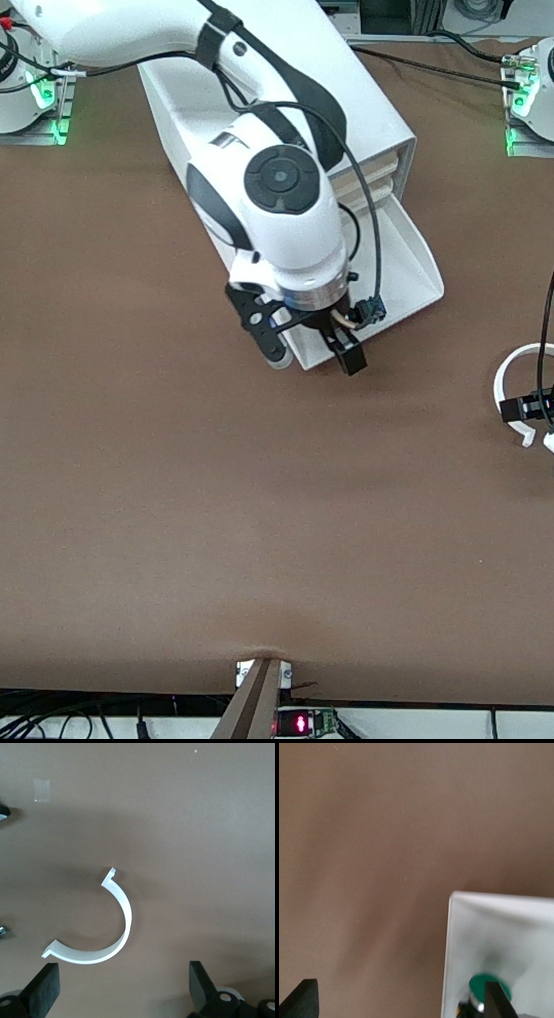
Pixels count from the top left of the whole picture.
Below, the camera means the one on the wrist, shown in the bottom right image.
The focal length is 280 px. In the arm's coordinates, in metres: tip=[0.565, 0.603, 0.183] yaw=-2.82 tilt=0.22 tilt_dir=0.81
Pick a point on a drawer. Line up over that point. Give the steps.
Drawer: pixel (553, 950)
Where the gripper would land: (441, 902)
Offset right in the picture ≈ 0.107 m
Offset up in the picture ≈ -0.017 m
Picture right, in the arm's axes = (cos(yaw), sin(yaw)) = (cos(-2.82), sin(-2.82)) = (-0.949, -0.316)
Picture up, in the arm's axes = (-sin(yaw), cos(yaw)) = (0.316, -0.949)
Move = offset right × picture right + offset up × picture up = 0.107 × (-0.949, -0.316) + (-0.017) × (0.316, -0.949) = (-0.107, -0.018) m
New position = tip + move = (0.565, 0.603) + (-0.107, -0.018) = (0.458, 0.585) m
Length of the move = √((-0.107)² + (-0.018)²) = 0.109 m
Lined up already (within 0.02 m)? 0.109 ≥ 0.02, so no
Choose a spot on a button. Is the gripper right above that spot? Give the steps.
Button: pixel (479, 982)
Where the gripper would land: (441, 902)
Offset right in the picture ≈ 0.045 m
Offset up in the picture ≈ -0.046 m
Picture right, in the arm's axes = (cos(yaw), sin(yaw)) = (cos(-2.82), sin(-2.82)) = (-0.949, -0.316)
Picture up, in the arm's axes = (-sin(yaw), cos(yaw)) = (0.316, -0.949)
Move = offset right × picture right + offset up × picture up = 0.045 × (-0.949, -0.316) + (-0.046) × (0.316, -0.949) = (-0.057, 0.029) m
New position = tip + move = (0.565, 0.603) + (-0.057, 0.029) = (0.508, 0.632) m
Length of the move = √((-0.057)² + 0.029²) = 0.064 m
Lined up (within 0.02 m)? 0.064 ≥ 0.02, so no
